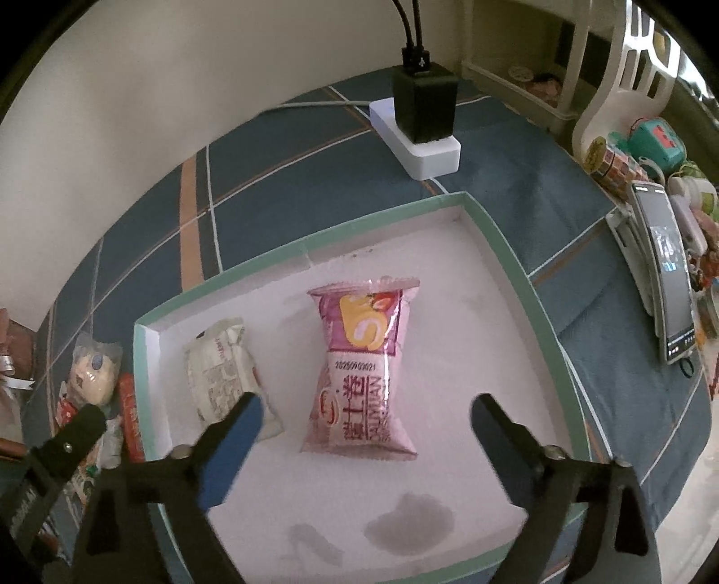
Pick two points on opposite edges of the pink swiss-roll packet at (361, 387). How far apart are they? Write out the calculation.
True size ≈ 9.9 cm
Edges: (360, 457), (365, 283)
Size in pixels = √((365 − 360)² + (457 − 283)²) = 174 px
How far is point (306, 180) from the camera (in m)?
0.239
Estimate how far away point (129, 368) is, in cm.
20.1
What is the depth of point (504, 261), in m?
0.166
